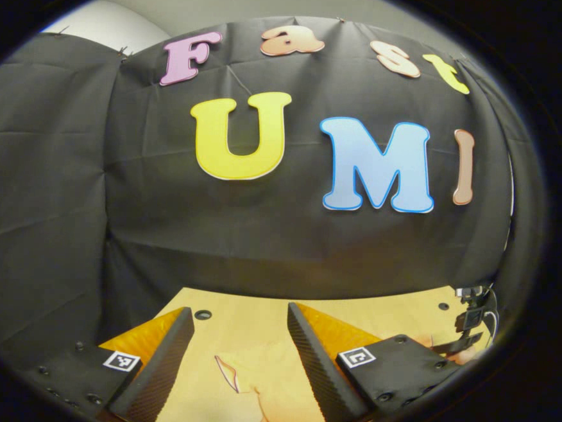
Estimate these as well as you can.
Give me the range from the camera to the table at (380, 315). I need it in centimeters. Round it. Answer in JSON.
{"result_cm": 57}
Distance from the table at (380, 315) to point (80, 266)? I need it in centimeters. Round it. Answer in JSON.
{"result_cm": 123}
what's the real distance point (244, 154) to point (92, 172)
I need it in centimeters. Round it. Answer in JSON.
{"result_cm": 80}
Range to point (394, 157)? I need it in centimeters. Round it. Answer in JSON.
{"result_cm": 65}
